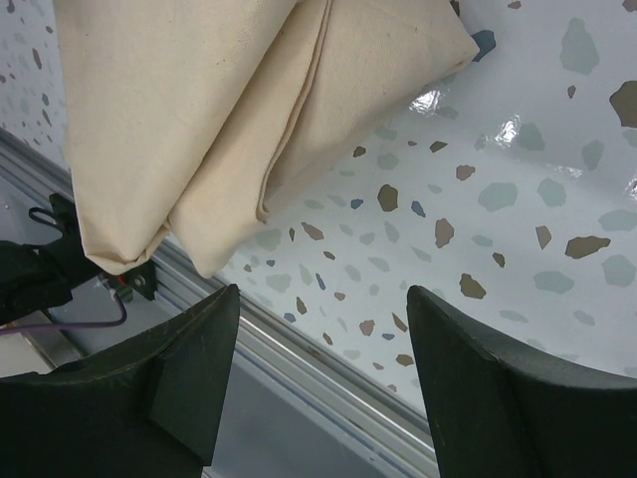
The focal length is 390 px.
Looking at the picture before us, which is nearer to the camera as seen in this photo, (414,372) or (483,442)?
(483,442)

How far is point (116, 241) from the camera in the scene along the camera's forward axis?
28.4 cm

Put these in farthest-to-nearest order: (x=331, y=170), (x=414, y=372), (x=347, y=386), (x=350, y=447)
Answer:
(x=350, y=447) → (x=347, y=386) → (x=414, y=372) → (x=331, y=170)

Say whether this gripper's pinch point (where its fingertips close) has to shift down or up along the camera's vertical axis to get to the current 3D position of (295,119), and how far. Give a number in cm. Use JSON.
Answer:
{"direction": "up", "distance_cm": 7.6}

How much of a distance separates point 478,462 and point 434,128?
0.570 feet

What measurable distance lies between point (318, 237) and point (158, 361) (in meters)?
0.227

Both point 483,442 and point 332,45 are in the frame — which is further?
point 332,45

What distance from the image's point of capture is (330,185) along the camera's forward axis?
0.888 ft

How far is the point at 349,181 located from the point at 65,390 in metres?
0.225

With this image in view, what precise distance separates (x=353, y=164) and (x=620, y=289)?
16.2 cm

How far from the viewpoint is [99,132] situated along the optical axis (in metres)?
0.245

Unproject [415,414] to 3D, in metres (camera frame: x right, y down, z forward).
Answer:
(0.078, 0.149, 0.343)

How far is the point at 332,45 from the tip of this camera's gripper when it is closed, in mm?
105

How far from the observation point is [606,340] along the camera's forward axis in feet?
0.712

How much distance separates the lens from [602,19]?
15.5 cm

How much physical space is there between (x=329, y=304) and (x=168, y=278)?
23.6 centimetres

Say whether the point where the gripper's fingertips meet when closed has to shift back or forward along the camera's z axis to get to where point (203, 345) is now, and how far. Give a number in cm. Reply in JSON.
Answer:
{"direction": "back", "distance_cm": 4.5}

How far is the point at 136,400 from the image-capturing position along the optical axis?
0.068 m

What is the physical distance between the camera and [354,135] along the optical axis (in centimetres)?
18.9

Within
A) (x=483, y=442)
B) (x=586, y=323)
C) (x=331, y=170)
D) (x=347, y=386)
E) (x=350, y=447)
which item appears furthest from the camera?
(x=350, y=447)

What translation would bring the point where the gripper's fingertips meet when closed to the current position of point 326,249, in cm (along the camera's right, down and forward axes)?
(0.2, -1.5, 15.3)

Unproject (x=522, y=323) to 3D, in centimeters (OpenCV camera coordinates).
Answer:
(12.1, 4.8, 24.1)

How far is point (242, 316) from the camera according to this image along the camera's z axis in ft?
1.356

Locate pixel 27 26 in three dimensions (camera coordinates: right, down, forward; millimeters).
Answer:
(-292, -213, 378)

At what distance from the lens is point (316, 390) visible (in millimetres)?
409

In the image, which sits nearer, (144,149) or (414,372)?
(144,149)

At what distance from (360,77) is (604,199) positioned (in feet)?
0.425
